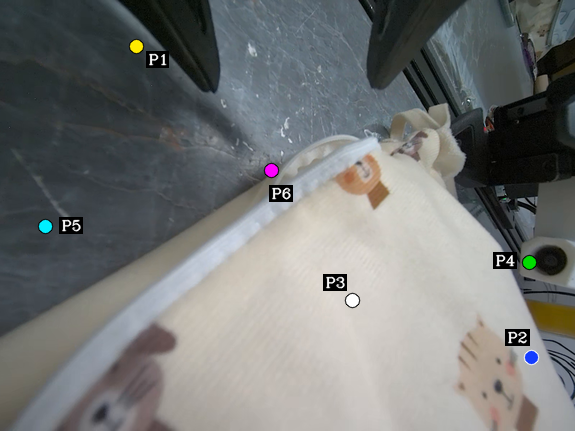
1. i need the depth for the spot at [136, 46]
~3.8 inches
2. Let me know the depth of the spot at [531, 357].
~4.3 inches
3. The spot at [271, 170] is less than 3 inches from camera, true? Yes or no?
No
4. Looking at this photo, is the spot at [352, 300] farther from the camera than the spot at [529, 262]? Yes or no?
No
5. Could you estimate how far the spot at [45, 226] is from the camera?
~3.1 inches
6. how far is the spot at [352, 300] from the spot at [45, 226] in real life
~4.0 inches
